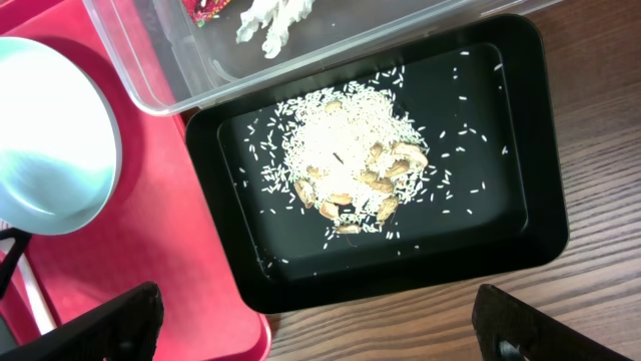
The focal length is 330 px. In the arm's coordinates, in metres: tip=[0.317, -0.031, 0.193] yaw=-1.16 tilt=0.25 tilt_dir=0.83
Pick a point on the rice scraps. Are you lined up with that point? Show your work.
Rice scraps: pixel (341, 161)
Going straight down, the gripper lands at: (341, 175)
Gap right in the picture ≈ -0.002 m
Gap up in the picture ≈ 0.012 m
Picture right, in the arm's axes = (cos(yaw), sin(yaw)) = (cos(-1.16), sin(-1.16)) = (0.399, -0.917)
Picture up, in the arm's axes = (-sin(yaw), cos(yaw)) = (0.917, 0.399)
Move = gap right · picture right + gap up · picture up = -0.002 · (0.399, -0.917) + 0.012 · (0.917, 0.399) = (0.010, 0.007) m
Target = tip + move = (0.317, -0.031) + (0.010, 0.007) = (0.327, -0.024) m
Length of the move = √(0.010² + 0.007²) = 0.012 m
Lined up (within 0.02 m)? 0.012 < 0.02, so yes
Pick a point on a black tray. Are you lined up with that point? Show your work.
Black tray: pixel (541, 150)
Going straight down, the gripper lands at: (341, 175)
Gap right in the picture ≈ 0.149 m
Gap up in the picture ≈ 0.027 m
Picture right, in the arm's axes = (cos(yaw), sin(yaw)) = (cos(-1.16), sin(-1.16)) = (0.399, -0.917)
Picture up, in the arm's axes = (-sin(yaw), cos(yaw)) = (0.917, 0.399)
Move = gap right · picture right + gap up · picture up = 0.149 · (0.399, -0.917) + 0.027 · (0.917, 0.399) = (0.084, -0.126) m
Target = tip + move = (0.317, -0.031) + (0.084, -0.126) = (0.401, -0.157) m
Length of the move = √(0.084² + (-0.126)²) = 0.151 m
Lined up (within 0.02 m)? 0.151 ≥ 0.02, so no
